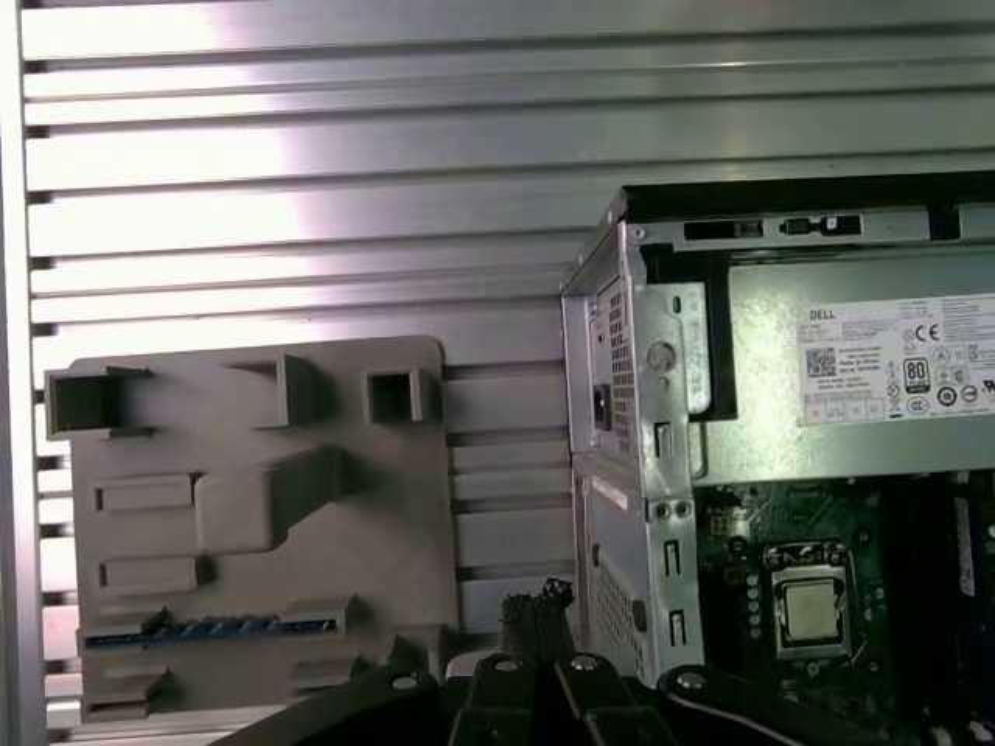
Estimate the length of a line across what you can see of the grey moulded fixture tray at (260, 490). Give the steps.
Physical span ≈ 21.8 cm
Edges: (76, 541), (449, 514)
Apparent span = √((449 - 76)² + (541 - 514)²) = 374 px
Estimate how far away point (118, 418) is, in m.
0.356
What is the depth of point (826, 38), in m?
0.380
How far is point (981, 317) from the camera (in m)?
0.215
